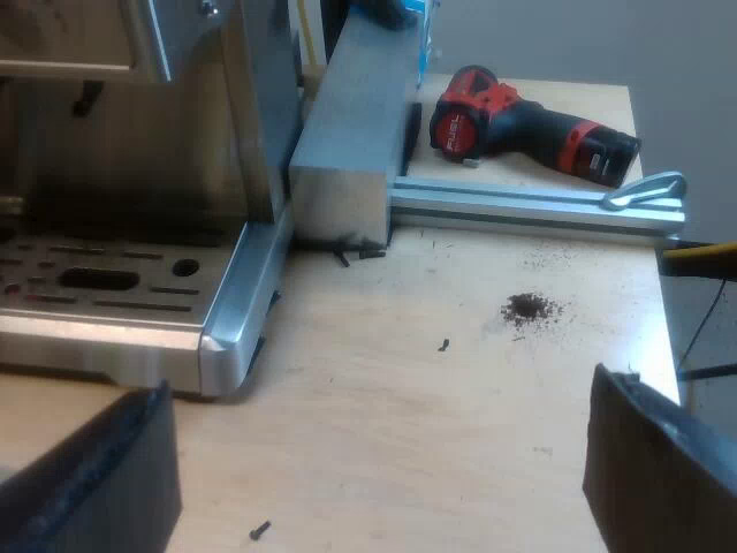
<question>Please compute the straight-line distance between the grey metal block seen at <351, 127> and the aluminium rail seen at <530, 207>. In metres, please.</question>
<answer>roughly 0.165 m</answer>
<question>What depth would a depth sensor at the camera report for the grey metal block seen at <351, 127> in metres?</question>
<answer>It's about 0.593 m away.</answer>
<question>How far apart, point to point, are the spot at <610, 70> and the spot at <706, 154> in metres?</question>
<answer>Best guess: 0.274 m.</answer>
<question>Less than 0.3 m between the lens and the aluminium rail seen at <530, 207>? Reply YES or NO.</question>
<answer>NO</answer>
<question>Of the two, the spot at <666, 161> and the spot at <448, 297>, which one is farther back?</question>
<answer>The spot at <666, 161> is the farther one.</answer>
